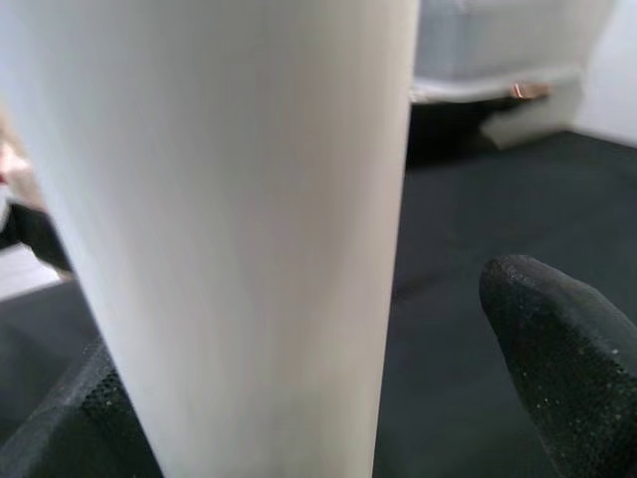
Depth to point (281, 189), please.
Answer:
Approximately 1.8 inches.
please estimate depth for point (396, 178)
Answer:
Approximately 2.3 inches.
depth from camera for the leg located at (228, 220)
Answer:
Approximately 1.8 inches.
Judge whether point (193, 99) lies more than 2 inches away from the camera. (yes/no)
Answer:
No.
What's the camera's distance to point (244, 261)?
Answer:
Approximately 1.9 inches.
